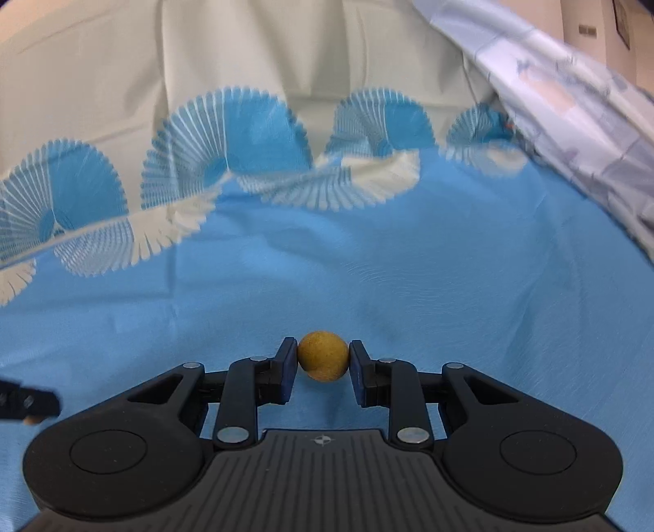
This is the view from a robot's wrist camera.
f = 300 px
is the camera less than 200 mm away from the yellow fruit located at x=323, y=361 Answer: yes
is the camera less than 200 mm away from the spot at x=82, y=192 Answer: no
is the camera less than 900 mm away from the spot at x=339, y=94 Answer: yes
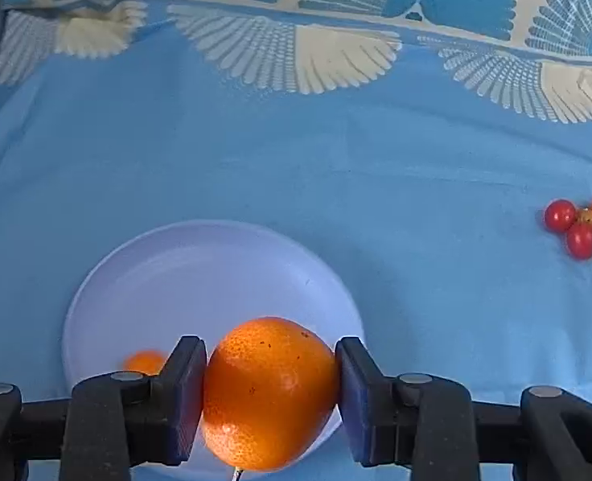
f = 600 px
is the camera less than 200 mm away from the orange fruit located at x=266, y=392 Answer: yes
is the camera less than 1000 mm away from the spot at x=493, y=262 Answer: yes
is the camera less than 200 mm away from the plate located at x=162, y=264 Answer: no
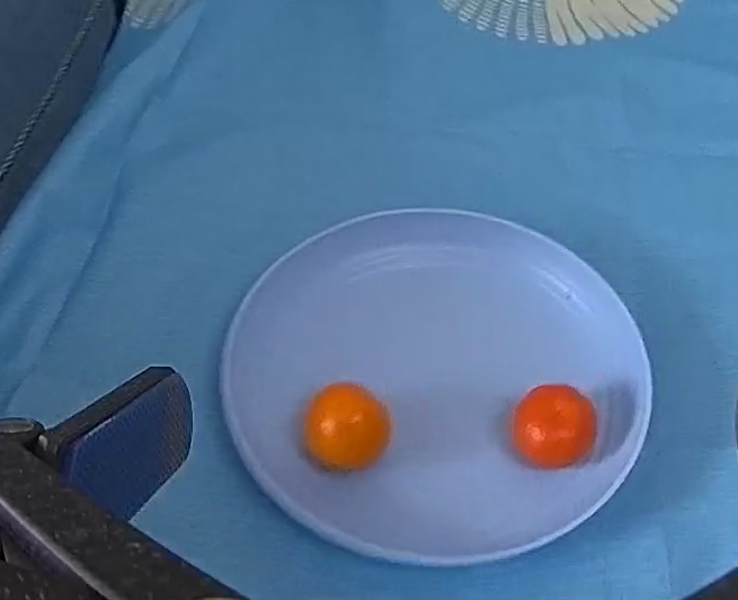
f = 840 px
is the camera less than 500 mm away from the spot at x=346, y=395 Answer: yes
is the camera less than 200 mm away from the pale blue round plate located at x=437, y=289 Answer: no
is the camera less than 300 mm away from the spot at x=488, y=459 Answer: no
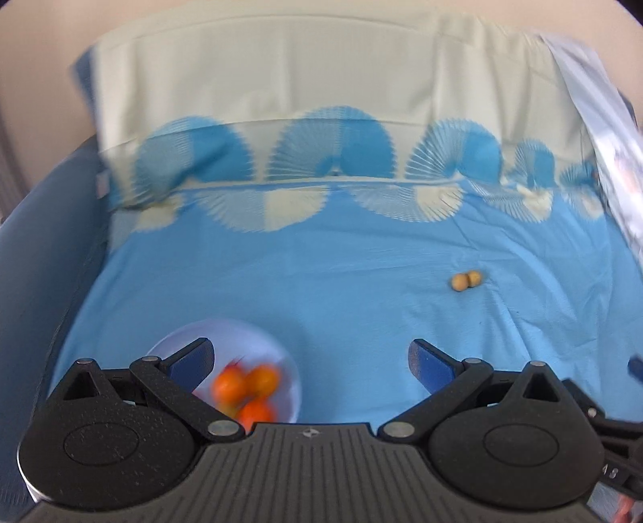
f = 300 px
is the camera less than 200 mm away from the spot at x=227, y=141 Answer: no
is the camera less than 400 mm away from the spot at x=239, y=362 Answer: yes
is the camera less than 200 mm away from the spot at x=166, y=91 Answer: no
